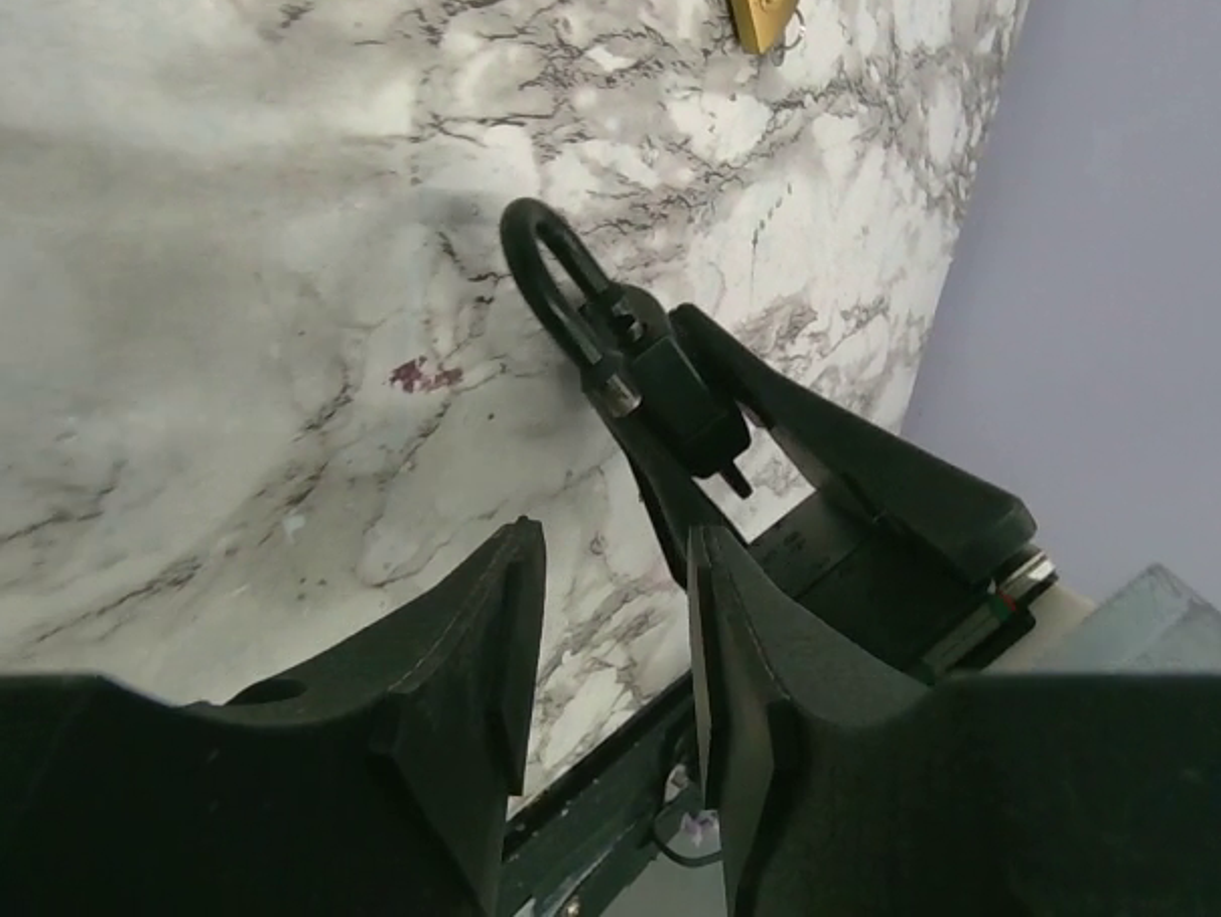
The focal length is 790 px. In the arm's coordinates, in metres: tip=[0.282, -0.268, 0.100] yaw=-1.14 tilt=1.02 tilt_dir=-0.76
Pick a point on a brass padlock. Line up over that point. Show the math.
Brass padlock: at (758, 29)
Where the gripper would land: (324, 418)
Error right in the picture ≈ 0.185 m
Error up in the picture ≈ 0.074 m
Picture right, in the arm's axes = (cos(yaw), sin(yaw)) = (cos(-1.14), sin(-1.14)) = (0.418, -0.909)
Picture up, in the arm's axes = (-sin(yaw), cos(yaw)) = (0.909, 0.418)
Move = error right × picture right + error up × picture up = 0.185 × (0.418, -0.909) + 0.074 × (0.909, 0.418) = (0.145, -0.137) m
Goal = tip + move = (0.282, -0.268) + (0.145, -0.137) = (0.427, -0.405) m
Distance to move = √(0.145² + (-0.137)²) = 0.199 m
Lined up before the move (within 0.02 m)? 0.199 ≥ 0.02, so no
